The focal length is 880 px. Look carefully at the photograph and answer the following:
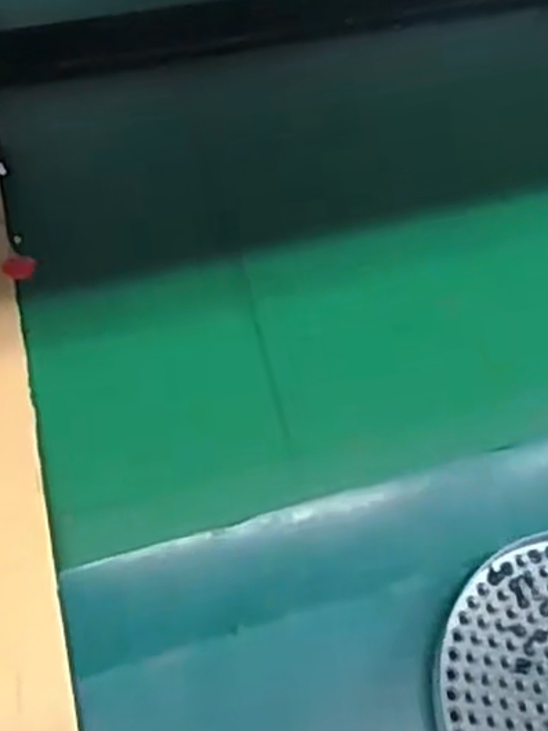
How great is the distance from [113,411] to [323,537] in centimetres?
11.4

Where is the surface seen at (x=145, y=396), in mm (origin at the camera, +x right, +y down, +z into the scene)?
(-60, 13, 423)

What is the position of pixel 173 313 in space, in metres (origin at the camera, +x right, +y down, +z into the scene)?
(-0.050, -0.027, 0.445)

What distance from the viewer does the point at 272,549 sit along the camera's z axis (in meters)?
0.372

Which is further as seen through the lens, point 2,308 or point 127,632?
point 2,308

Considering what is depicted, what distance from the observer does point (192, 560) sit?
1.216 ft

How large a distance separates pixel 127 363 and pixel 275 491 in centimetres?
9.4

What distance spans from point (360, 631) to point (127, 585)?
0.307ft

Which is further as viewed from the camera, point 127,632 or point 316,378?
point 316,378

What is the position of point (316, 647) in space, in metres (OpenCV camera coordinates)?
(0.017, 0.106, 0.358)

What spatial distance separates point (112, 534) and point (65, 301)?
12.4cm

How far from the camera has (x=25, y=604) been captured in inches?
14.37

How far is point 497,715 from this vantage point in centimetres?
34.2

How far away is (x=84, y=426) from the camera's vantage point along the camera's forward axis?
0.412m

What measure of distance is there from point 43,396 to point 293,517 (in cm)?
13.0

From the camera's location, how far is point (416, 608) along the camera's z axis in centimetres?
36.7

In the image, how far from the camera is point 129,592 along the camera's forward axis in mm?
367

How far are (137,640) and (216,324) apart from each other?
150 millimetres

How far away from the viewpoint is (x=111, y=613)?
364 mm

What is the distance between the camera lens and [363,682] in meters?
0.355
